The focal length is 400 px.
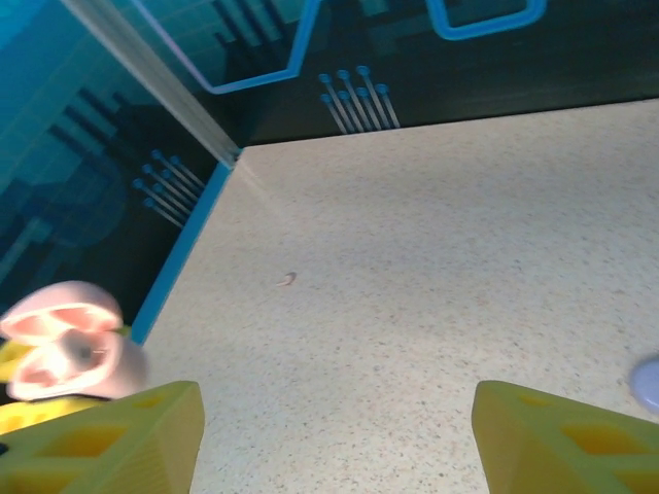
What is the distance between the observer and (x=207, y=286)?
73.6 centimetres

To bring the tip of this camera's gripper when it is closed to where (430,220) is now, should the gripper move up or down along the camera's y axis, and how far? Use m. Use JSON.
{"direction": "up", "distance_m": 0.079}

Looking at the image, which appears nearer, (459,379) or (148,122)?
(459,379)

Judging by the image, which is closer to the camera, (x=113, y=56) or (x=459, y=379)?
(x=459, y=379)

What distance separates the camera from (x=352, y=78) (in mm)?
661

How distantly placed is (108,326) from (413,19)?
1.824 feet

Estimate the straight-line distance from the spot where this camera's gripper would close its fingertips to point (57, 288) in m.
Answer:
0.12

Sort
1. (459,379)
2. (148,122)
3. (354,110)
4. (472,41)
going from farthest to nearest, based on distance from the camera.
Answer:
(148,122)
(354,110)
(472,41)
(459,379)

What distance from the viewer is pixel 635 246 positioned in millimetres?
443

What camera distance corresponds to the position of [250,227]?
0.77 metres

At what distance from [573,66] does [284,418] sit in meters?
0.60

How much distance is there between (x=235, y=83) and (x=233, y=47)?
83mm

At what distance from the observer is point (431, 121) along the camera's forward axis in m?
0.69

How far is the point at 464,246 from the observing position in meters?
0.54

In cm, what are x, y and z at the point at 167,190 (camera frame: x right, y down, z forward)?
(-34.6, -12.7, 84.9)

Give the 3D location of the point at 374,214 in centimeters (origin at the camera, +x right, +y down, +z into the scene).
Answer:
(6.9, -5.8, 64.1)

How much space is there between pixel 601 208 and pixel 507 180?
0.403ft

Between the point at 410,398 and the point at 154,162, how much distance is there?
673mm

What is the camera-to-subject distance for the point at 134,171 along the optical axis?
2.578 feet

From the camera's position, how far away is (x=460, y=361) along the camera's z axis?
467mm

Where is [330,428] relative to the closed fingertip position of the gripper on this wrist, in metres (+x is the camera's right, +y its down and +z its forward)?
(-0.003, 0.185, 0.403)

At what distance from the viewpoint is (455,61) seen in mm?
574

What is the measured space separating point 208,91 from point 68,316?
76.4 centimetres

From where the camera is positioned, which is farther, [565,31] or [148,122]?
[148,122]

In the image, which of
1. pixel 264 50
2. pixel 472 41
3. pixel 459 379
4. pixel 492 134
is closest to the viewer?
pixel 459 379

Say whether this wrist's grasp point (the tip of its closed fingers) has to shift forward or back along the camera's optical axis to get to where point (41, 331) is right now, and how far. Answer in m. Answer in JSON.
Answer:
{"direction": "forward", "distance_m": 0.062}

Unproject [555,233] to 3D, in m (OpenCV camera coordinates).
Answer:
(0.277, -0.022, 0.493)
